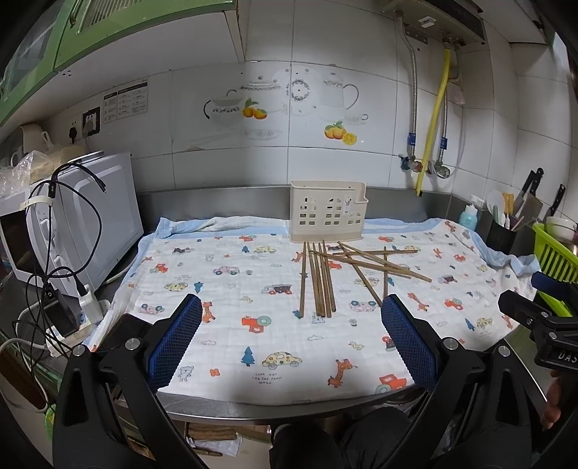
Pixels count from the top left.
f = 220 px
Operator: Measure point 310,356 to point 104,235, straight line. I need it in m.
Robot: 0.470m.
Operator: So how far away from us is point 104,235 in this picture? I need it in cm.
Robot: 35.6cm.
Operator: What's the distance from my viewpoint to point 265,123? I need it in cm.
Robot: 54.1cm.
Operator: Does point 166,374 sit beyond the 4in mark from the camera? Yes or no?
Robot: No.
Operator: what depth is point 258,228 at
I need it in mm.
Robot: 598mm.
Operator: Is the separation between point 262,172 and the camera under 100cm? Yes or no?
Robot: Yes.
